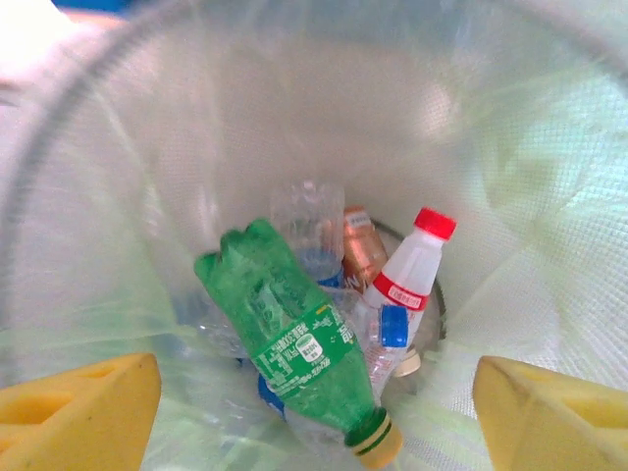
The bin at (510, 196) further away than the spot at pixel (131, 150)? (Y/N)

Y

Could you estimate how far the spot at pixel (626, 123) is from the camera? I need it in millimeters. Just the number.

156

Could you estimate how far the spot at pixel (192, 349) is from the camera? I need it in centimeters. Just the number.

26.2

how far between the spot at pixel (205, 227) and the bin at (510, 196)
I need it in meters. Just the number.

0.198

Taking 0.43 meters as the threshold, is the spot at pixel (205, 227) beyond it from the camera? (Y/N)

N

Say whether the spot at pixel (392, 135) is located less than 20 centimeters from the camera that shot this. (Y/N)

N

